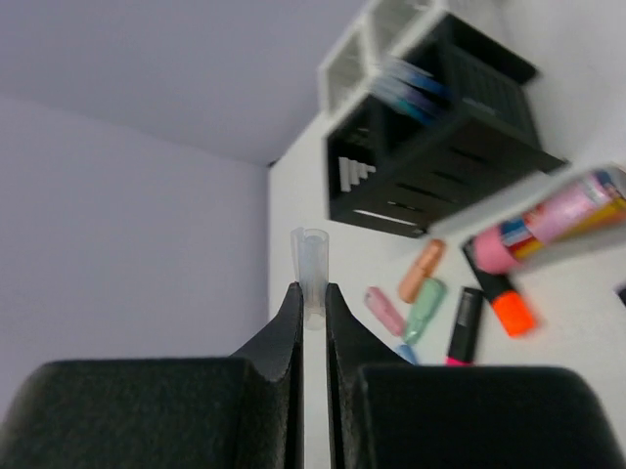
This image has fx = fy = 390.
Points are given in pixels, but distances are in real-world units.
distance from pixel (597, 174) to pixel (15, 294): 82.4 cm
pixel (488, 151) to pixel (211, 186) dist: 71.9 cm
nearer to lens (pixel (488, 151) / pixel (73, 153)): pixel (488, 151)
measured distance pixel (73, 153) to pixel (40, 139): 6.1 cm
pixel (15, 294) depth from viewpoint: 64.4 cm
pixel (603, 226) range from camera: 28.7 cm
